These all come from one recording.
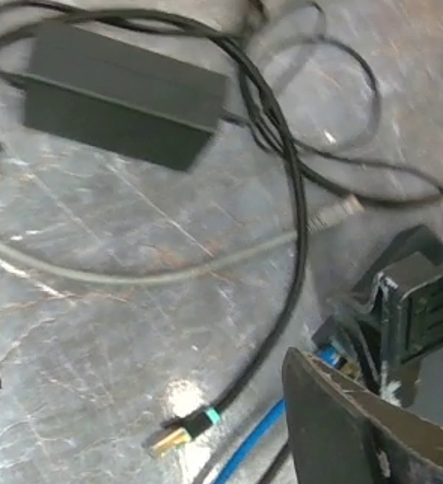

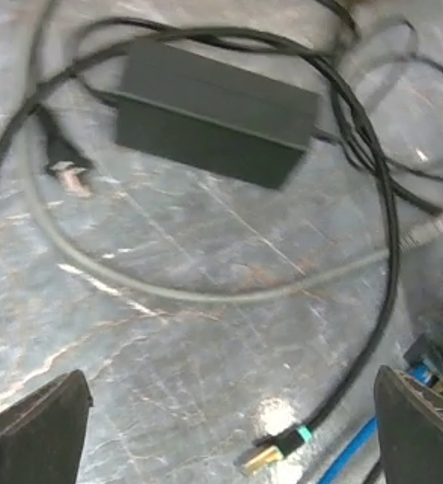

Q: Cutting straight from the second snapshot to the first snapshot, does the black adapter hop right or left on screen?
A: left
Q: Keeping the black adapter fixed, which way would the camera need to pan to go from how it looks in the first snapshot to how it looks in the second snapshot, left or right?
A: left
